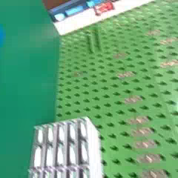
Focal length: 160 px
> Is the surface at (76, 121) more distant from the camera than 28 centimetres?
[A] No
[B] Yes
B
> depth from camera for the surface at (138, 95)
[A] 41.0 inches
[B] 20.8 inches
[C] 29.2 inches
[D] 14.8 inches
C
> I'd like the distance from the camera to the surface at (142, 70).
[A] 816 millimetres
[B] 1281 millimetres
A
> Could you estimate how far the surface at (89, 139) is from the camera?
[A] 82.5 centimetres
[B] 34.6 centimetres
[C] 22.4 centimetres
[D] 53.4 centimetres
D
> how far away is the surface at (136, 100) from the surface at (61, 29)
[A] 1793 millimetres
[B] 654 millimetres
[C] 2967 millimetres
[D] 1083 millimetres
D
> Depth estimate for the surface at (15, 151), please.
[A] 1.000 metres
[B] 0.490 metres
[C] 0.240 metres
B
